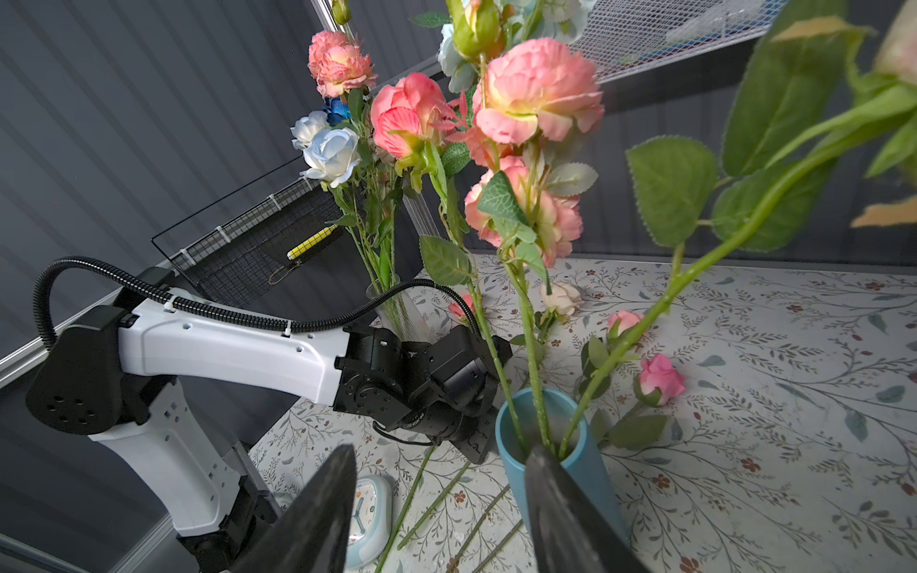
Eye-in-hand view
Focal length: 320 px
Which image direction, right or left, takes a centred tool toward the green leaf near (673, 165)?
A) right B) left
A

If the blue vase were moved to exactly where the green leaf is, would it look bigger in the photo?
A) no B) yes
B

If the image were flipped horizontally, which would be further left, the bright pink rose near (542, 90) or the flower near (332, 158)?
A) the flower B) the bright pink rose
B

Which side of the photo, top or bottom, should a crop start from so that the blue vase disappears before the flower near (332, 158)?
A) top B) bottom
B

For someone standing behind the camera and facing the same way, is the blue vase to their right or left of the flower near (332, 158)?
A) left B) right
B

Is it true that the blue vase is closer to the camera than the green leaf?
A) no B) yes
A

